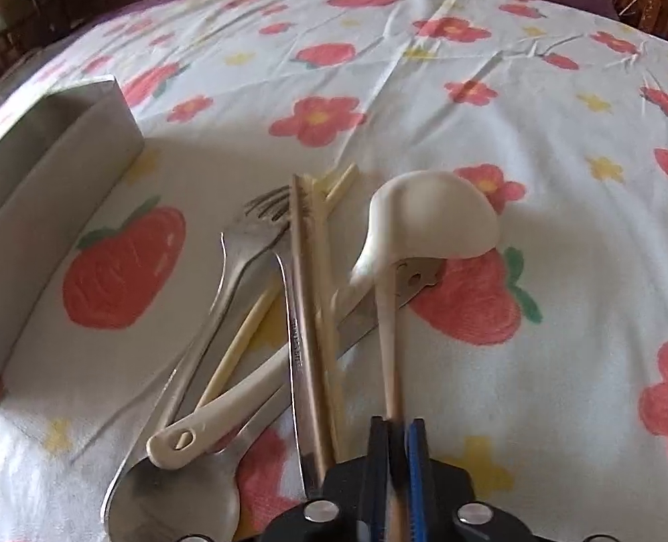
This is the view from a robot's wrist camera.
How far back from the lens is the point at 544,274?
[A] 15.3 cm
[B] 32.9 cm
[A]
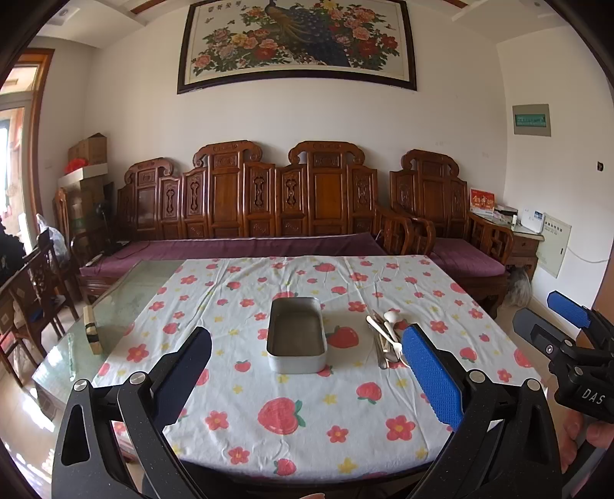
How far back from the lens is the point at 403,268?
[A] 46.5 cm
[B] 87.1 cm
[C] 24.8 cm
[B]
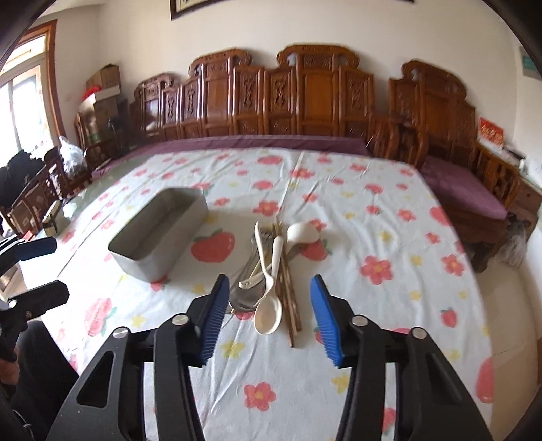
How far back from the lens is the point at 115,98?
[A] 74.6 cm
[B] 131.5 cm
[B]
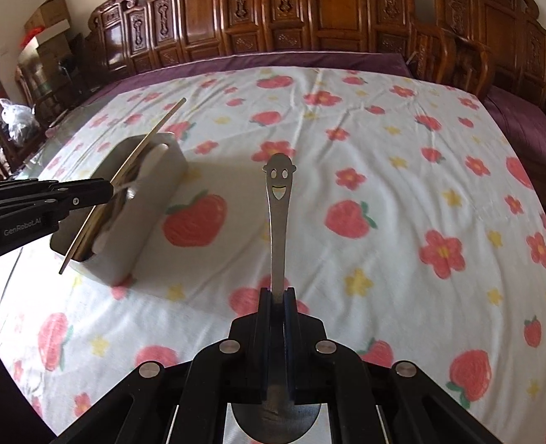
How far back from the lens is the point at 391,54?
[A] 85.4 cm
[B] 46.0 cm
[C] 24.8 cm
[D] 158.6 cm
[A]
